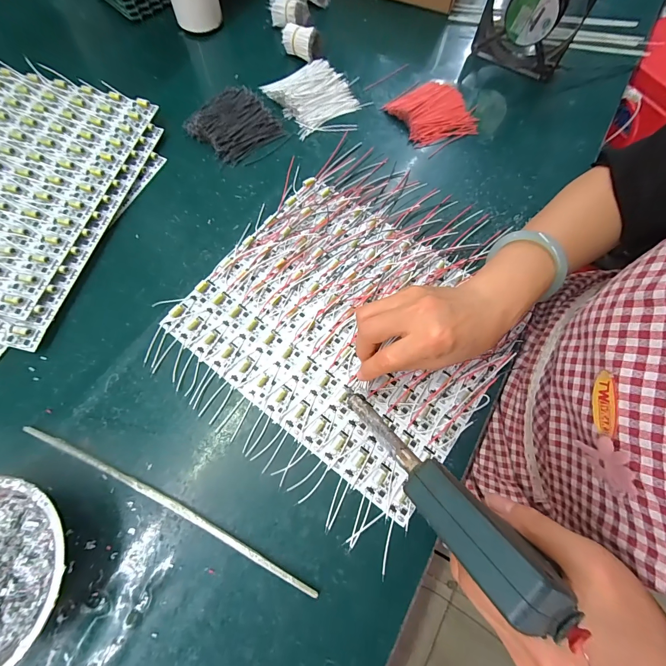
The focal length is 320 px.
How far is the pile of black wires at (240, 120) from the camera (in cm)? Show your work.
Edges: (193, 138), (255, 94)
Physical size ≈ 9.5 cm
Size in the image = √((255 − 193)² + (138 − 94)²) = 76 px
Depth = focal length × physical size / size in the image = 320 × 9.5 / 76 = 40.0 cm
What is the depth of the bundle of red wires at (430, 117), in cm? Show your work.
Edges: (383, 107), (477, 132)
Physical size ≈ 12.7 cm
Size in the image = √((477 − 383)² + (132 − 107)²) = 97 px
Depth = focal length × physical size / size in the image = 320 × 12.7 / 97 = 41.9 cm
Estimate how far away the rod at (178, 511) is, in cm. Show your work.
Edges: (33, 427), (318, 592)
Physical size ≈ 27.0 cm
Size in the image = √((318 − 33)² + (592 − 427)²) = 329 px
Depth = focal length × physical size / size in the image = 320 × 27.0 / 329 = 26.3 cm
